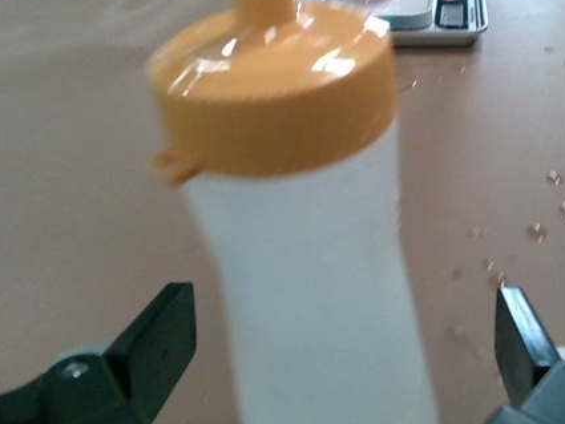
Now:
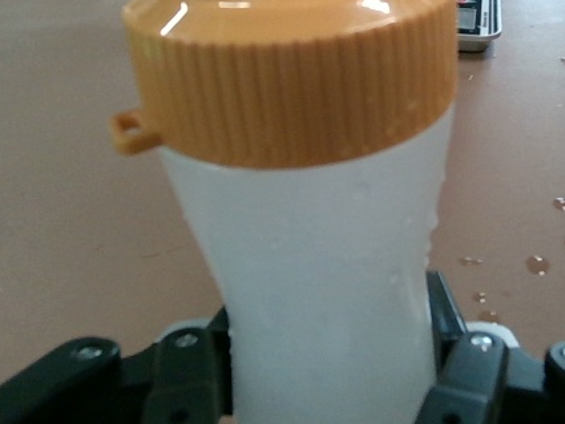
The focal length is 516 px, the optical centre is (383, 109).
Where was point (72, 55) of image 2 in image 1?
[83, 73]
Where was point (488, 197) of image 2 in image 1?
[488, 177]
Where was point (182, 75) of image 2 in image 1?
moved
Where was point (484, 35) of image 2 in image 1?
[472, 29]
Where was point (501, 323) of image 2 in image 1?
[508, 284]
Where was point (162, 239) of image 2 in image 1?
[198, 235]
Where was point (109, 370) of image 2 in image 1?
on the gripper
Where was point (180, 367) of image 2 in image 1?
on the gripper
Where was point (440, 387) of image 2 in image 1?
on the gripper
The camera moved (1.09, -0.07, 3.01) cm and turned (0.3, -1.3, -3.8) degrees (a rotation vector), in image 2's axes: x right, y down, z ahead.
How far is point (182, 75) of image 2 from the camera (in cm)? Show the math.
Same point in image 1: it moved, so can't triangulate
Depth by eye ≈ 8.1 cm
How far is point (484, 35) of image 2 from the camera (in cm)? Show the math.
Same point in image 1: (472, 29)
Lens distortion: small
Without the rotation = (472, 29) rotated by (-0.3, 1.3, 3.8) degrees = (489, 38)
Disparity in x = 489 − 484 = 5 px, too small to triangulate
Depth by eye ≈ 44.6 cm
